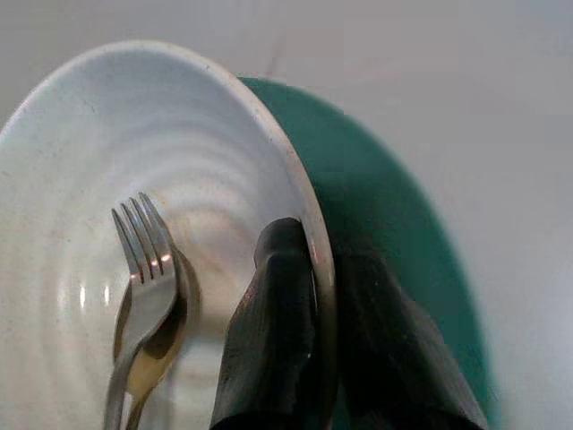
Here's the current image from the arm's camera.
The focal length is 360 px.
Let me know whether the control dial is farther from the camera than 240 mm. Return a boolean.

I don't see the control dial anywhere in the frame.

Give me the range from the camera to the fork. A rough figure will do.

Maybe 151 mm.

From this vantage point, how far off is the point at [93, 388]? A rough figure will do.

About 150 mm from the camera.

